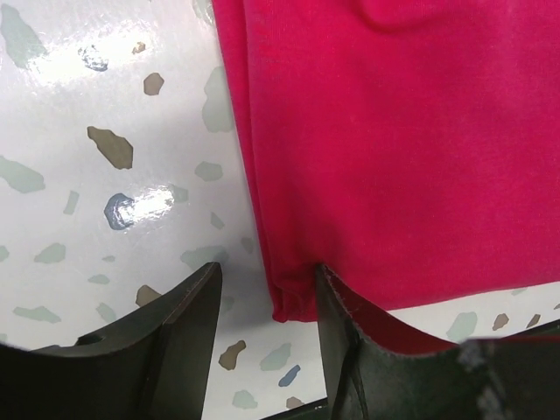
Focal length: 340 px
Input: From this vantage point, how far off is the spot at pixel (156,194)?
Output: 13.6 centimetres
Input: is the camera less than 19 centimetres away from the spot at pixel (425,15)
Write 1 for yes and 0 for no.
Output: 1
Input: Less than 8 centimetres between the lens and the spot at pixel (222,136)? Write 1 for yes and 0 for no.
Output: 0
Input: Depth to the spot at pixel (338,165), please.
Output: 13.1 centimetres
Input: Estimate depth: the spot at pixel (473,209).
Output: 14.3 centimetres
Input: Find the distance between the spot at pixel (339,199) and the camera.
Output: 13.5 centimetres
